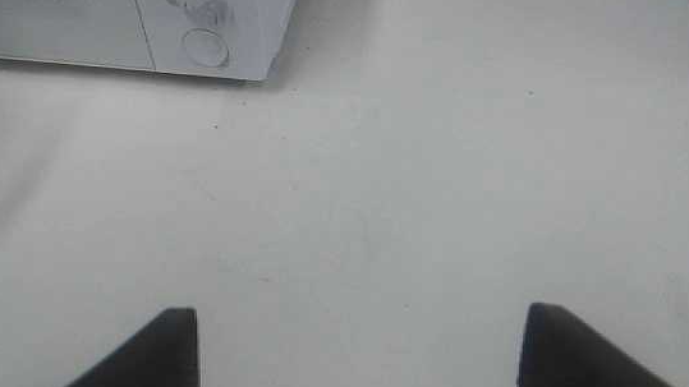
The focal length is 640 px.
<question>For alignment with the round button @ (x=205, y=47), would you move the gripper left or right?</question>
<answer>Left</answer>
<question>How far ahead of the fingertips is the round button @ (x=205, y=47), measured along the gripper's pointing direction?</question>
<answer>41.5cm</answer>
